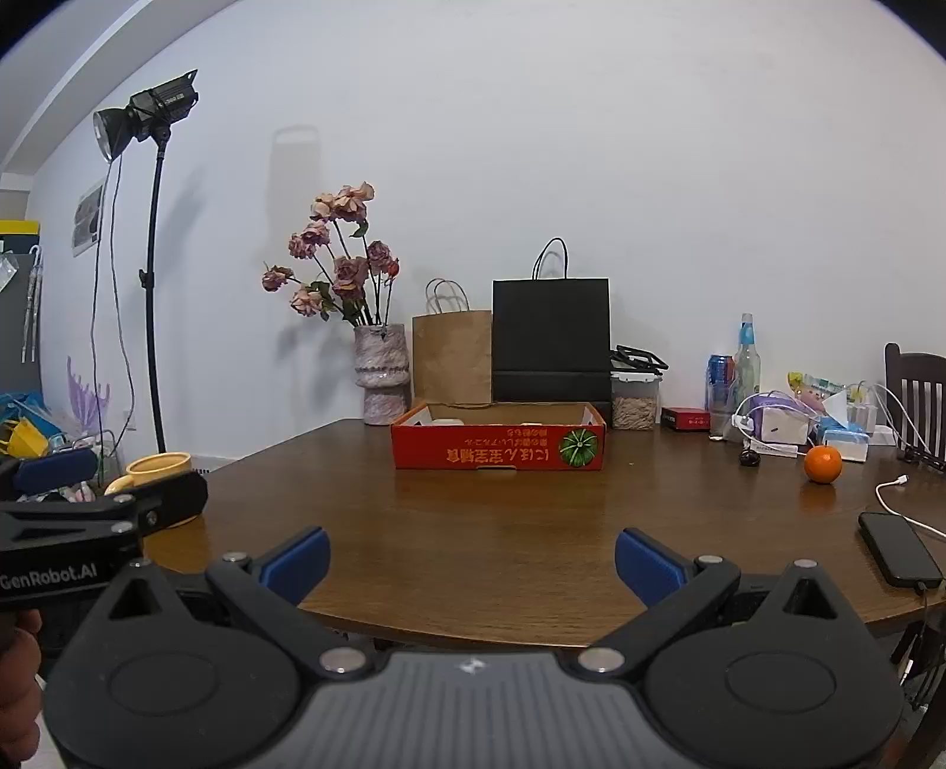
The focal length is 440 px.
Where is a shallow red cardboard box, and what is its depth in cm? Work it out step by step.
Location: (524, 436)
Opposite edges: (392, 436), (604, 436)
Size in the image = 604 - 392 = 212 px
Actual size ≈ 32.0 cm
Distance = focal length * actual size / size in the image = 440 * 32.0 / 212 = 66.4 cm
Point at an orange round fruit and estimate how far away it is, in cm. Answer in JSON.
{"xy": [822, 460], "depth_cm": 49.5}
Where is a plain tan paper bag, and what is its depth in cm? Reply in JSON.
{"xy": [451, 343], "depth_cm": 100.5}
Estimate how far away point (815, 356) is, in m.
0.841
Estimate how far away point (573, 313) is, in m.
0.878
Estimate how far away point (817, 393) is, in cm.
79.1
